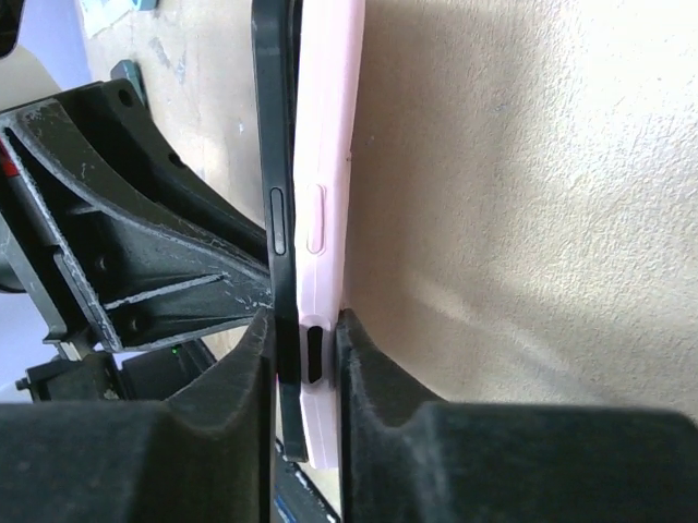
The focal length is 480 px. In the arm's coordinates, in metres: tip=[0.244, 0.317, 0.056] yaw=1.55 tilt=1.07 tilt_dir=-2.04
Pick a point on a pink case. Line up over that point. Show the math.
Pink case: at (315, 125)
Where the gripper would land: (414, 280)
Offset right in the picture ≈ 0.014 m (measured parallel to the ground, though from here the point appears left of the landing spot)
Offset up in the picture ≈ 0.062 m
Picture right, in the arm's axes = (cos(yaw), sin(yaw)) = (cos(1.55), sin(1.55)) = (0.021, 1.000)
Picture up, in the arm's axes = (-sin(yaw), cos(yaw)) = (-1.000, 0.021)
Move = offset right × picture right + offset up × picture up = 0.014 × (0.021, 1.000) + 0.062 × (-1.000, 0.021) = (-0.062, 0.015) m
Target = tip + move = (0.244, 0.317) + (-0.062, 0.015) = (0.182, 0.332) m
Distance to move = √((-0.062)² + 0.015²) = 0.064 m
Already lined up (within 0.02 m)? 0.064 ≥ 0.02, so no
